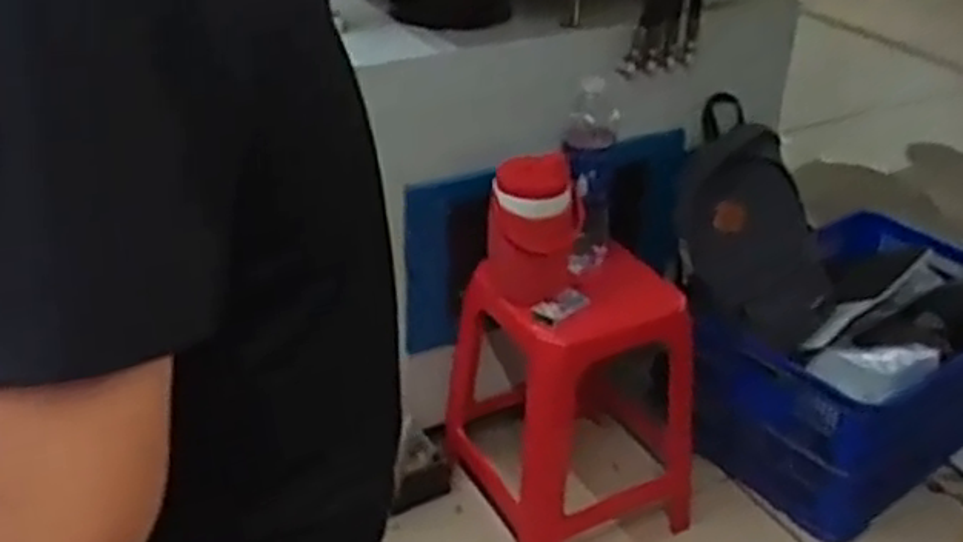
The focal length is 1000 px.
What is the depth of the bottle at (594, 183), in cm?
150.0
